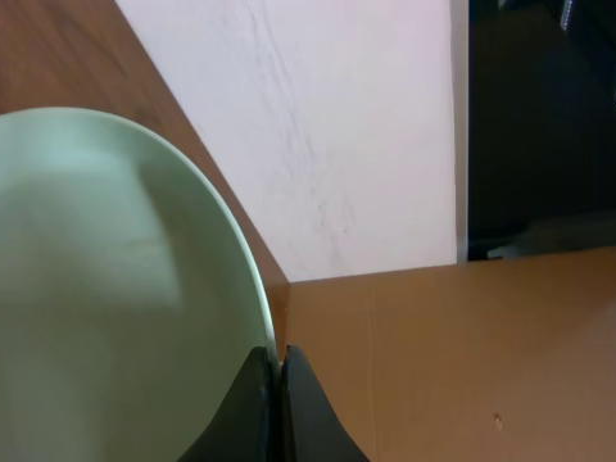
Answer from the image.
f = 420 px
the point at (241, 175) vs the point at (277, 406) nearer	the point at (277, 406)
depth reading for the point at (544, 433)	66.2cm
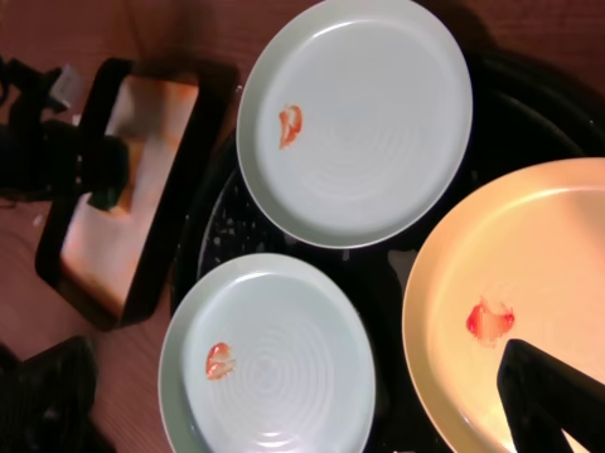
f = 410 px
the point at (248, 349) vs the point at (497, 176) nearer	the point at (497, 176)
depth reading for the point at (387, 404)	27.7cm
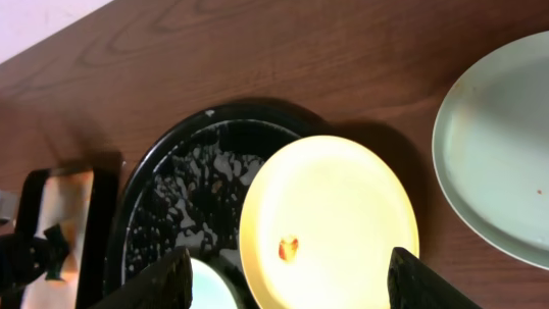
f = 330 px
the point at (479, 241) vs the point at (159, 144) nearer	the point at (479, 241)
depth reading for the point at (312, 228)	31.9cm
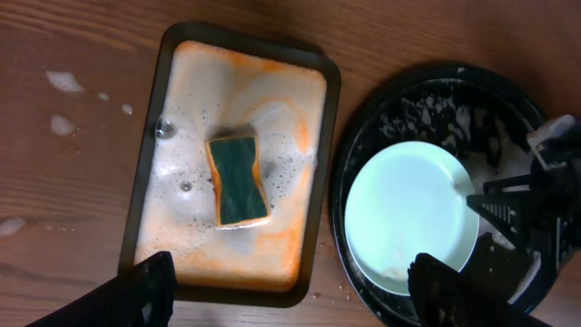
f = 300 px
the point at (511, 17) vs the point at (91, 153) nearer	the point at (91, 153)
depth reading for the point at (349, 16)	37.1cm
